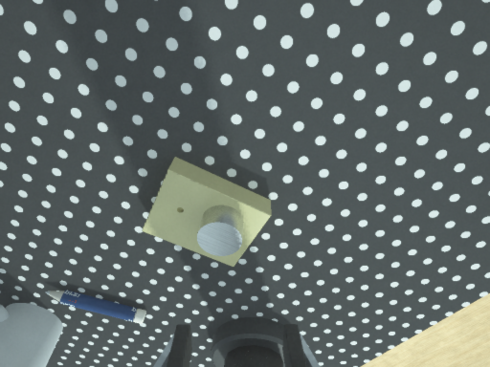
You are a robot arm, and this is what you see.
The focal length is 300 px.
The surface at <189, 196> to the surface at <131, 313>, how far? 165 mm
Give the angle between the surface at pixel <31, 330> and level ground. 84°
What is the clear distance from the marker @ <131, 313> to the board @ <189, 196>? 116 mm
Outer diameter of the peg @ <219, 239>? 30 mm
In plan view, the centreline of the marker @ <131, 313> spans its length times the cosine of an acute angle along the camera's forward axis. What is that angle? 75°
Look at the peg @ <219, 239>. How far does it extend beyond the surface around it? 18 mm
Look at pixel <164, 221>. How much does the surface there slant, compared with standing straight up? 90°
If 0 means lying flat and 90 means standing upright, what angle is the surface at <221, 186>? 89°
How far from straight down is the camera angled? 33°
